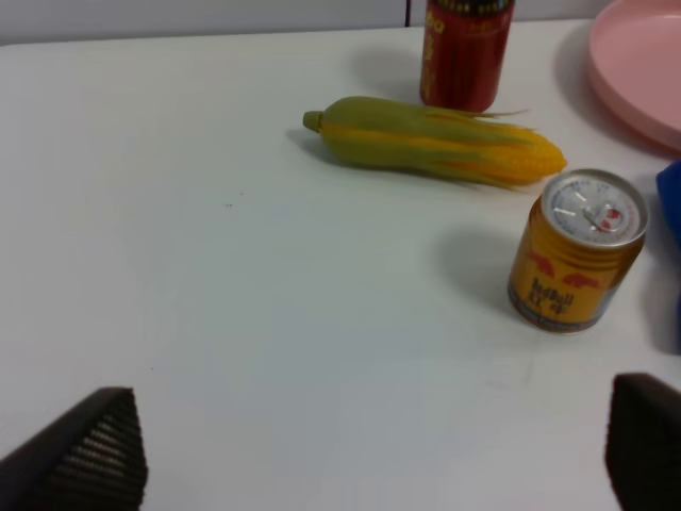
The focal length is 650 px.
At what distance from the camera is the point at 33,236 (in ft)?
1.515

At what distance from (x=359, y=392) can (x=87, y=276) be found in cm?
20.1

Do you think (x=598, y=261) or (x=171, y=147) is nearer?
(x=598, y=261)

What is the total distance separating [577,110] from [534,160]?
0.106 meters

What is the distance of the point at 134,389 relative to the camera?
38.3cm

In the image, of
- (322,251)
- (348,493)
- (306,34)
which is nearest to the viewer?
(348,493)

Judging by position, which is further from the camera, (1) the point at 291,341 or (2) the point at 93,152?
(2) the point at 93,152

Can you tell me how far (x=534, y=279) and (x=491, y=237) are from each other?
0.079 meters

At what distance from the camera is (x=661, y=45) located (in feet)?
1.959

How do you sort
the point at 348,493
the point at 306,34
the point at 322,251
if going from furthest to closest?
1. the point at 306,34
2. the point at 322,251
3. the point at 348,493

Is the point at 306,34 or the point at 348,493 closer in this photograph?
the point at 348,493

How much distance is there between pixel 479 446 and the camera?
14.16 inches

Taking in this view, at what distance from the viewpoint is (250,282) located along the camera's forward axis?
0.434 metres

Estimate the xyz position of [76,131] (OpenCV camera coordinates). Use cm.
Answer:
(-21.6, -9.8, 53.6)

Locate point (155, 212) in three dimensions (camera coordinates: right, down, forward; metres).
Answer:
(-0.135, -0.028, 0.477)

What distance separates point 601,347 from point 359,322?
0.489ft

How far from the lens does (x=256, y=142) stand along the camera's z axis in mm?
525

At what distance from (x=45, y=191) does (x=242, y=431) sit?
0.255 metres

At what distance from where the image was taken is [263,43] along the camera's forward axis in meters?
0.615

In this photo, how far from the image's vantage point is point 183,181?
497 millimetres

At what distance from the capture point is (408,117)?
480 millimetres

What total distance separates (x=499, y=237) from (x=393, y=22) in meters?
0.276

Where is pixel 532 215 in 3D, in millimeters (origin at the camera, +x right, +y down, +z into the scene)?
(110, -20, 370)
